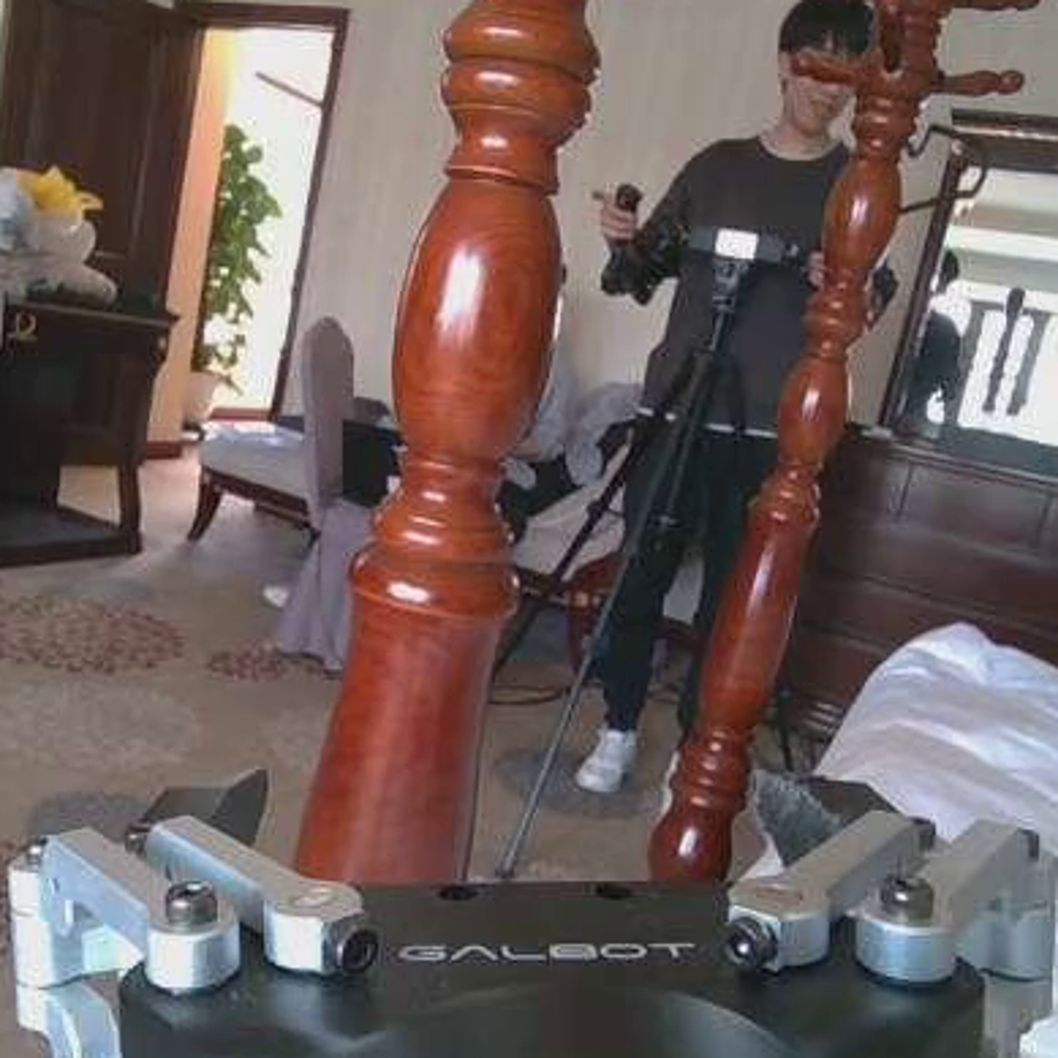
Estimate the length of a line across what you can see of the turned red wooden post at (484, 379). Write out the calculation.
Real span ≈ 7.1 cm
Opposite edges: (395, 363), (539, 389)
Span in pixels = √((539 - 395)² + (389 - 363)²) = 146 px
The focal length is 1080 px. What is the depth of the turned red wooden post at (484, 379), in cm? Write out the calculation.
Depth = focal length · real span / span in pixels = 1080 · 7.1 / 146 = 52.5 cm
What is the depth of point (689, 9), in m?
3.678
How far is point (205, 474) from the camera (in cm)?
387.8
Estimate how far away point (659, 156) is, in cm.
377.1
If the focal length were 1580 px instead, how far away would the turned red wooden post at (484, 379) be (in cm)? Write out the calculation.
Depth = focal length · real span / span in pixels = 1580 · 7.1 / 146 = 76.8 cm
